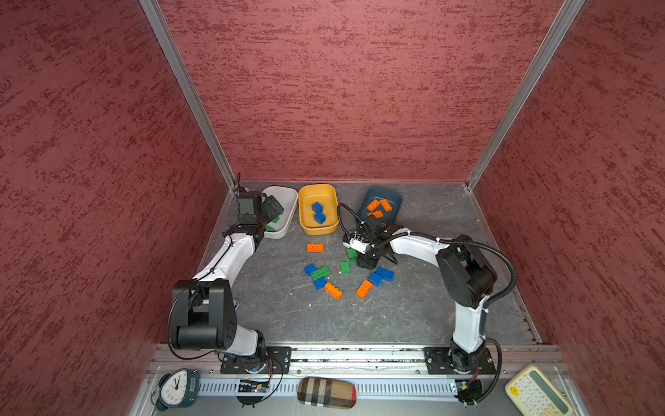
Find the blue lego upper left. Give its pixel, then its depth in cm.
(317, 207), 111.7 cm
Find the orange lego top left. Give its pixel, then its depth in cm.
(310, 248), 99.6 cm
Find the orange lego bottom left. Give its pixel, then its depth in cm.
(334, 291), 87.0 cm
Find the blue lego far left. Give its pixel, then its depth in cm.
(311, 268), 94.7 cm
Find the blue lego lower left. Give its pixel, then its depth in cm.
(319, 283), 90.8 cm
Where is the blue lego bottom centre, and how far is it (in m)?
(320, 218), 1.072 m
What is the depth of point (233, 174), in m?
1.244
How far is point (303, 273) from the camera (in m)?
0.935
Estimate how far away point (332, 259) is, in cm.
97.7
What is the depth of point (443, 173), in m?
1.238
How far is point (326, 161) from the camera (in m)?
1.174
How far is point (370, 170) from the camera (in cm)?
121.4
